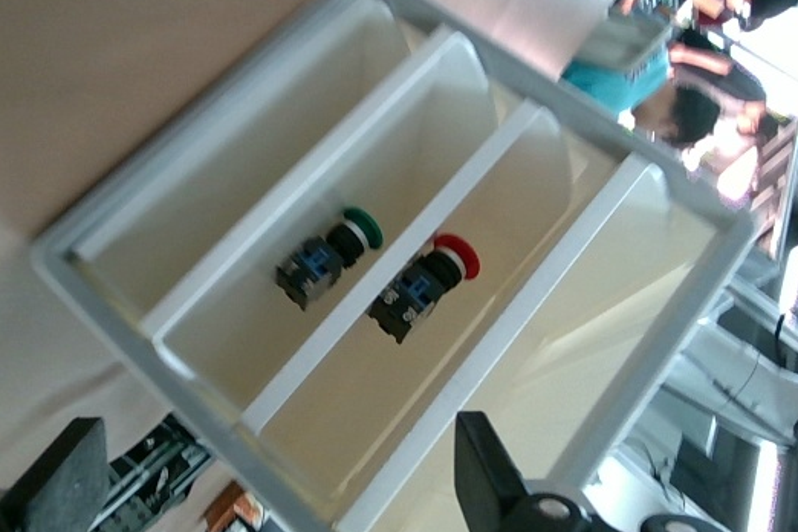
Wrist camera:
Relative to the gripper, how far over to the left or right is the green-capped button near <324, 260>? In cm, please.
1.2 centimetres right or so.
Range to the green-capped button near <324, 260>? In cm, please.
I'd estimate 41.0 centimetres.
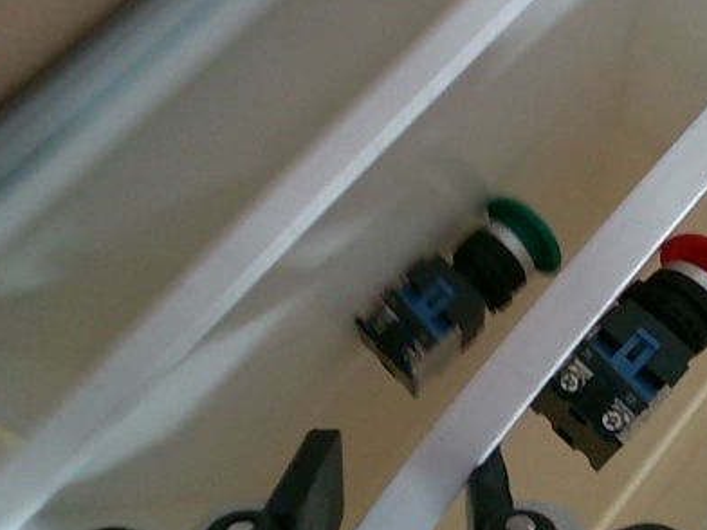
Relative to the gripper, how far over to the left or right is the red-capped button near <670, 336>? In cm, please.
8.4 centimetres right or so.
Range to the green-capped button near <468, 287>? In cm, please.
I'd estimate 25.5 centimetres.
